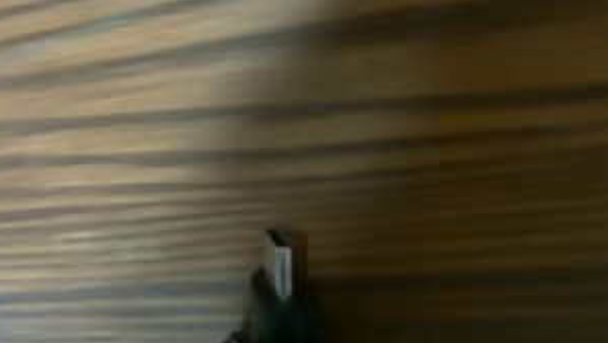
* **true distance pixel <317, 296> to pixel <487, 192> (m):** 0.03
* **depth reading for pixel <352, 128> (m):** 0.09
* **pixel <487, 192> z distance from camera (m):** 0.09
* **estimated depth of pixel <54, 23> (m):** 0.10
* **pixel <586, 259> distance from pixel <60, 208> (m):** 0.08
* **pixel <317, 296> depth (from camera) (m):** 0.10
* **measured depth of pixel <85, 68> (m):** 0.10
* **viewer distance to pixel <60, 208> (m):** 0.11
